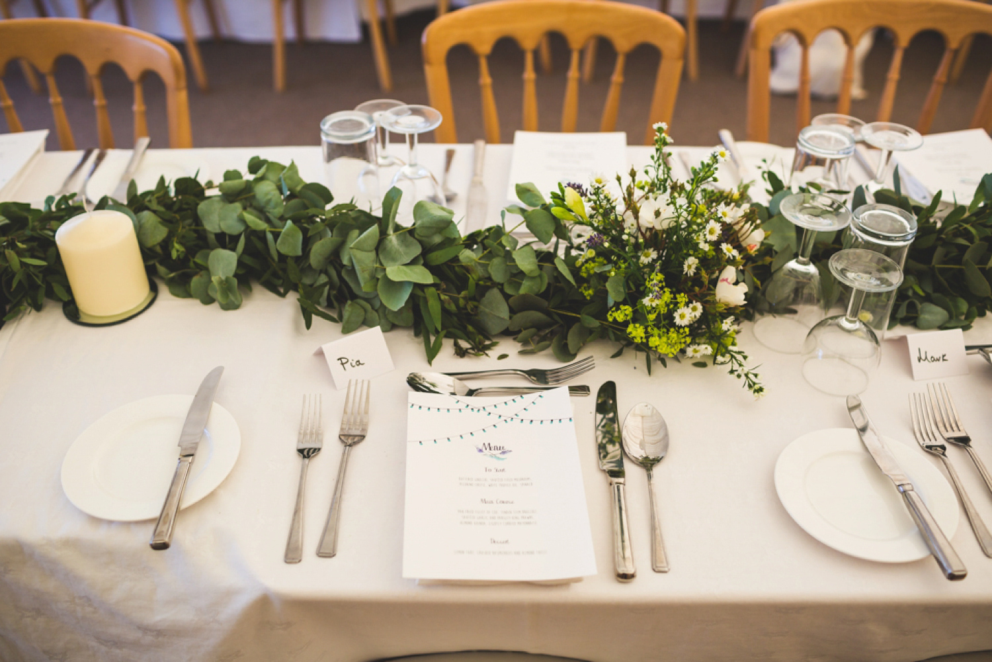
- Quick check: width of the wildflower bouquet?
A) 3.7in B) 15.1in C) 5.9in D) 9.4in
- D
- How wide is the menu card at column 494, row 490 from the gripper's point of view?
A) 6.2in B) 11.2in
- A
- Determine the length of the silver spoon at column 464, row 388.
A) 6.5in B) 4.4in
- A
